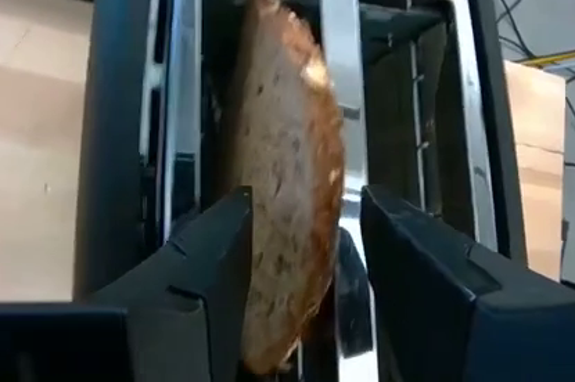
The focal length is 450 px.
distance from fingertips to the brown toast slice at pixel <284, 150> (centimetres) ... 1.8
